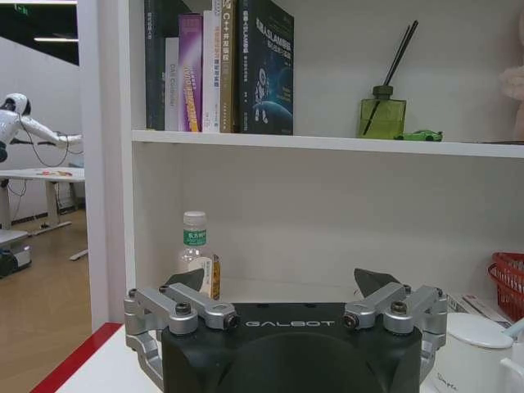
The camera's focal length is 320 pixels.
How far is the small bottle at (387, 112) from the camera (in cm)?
64.7
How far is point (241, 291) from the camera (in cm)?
73.4
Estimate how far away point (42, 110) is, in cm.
426.3
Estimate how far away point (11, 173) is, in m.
2.978
